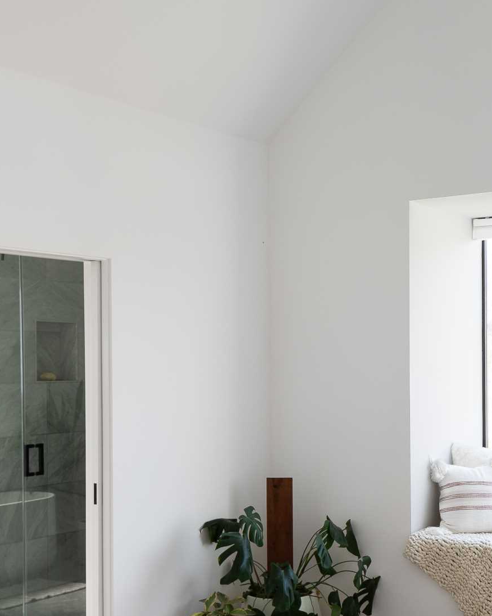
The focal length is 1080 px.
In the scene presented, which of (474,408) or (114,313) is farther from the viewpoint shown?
(474,408)

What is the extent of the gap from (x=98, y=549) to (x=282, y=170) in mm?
2153

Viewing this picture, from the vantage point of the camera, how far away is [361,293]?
17.2 feet

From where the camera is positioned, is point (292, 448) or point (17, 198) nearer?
point (17, 198)

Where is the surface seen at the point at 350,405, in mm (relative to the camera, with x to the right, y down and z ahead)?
(514, 477, 5253)

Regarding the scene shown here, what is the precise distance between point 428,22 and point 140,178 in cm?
153

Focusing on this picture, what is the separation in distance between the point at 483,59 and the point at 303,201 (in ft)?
3.70

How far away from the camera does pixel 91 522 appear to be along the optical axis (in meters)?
4.57

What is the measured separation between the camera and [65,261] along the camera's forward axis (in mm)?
4887

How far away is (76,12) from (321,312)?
1960mm

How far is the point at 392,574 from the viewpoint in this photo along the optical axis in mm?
5087

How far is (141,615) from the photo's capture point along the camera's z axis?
4657 millimetres

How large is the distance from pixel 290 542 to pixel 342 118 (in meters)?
2.07

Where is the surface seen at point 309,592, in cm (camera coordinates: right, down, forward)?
(30, 132, 495)

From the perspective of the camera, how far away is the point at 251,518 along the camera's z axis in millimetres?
4933

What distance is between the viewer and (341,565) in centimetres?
525

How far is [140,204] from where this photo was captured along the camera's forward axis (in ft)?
15.7

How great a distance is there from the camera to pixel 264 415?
5518 millimetres

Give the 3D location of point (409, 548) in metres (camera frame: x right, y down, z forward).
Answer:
(0.77, 1.13, 4.98)

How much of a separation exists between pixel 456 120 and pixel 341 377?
1.33 m

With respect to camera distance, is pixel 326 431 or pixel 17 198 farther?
pixel 326 431
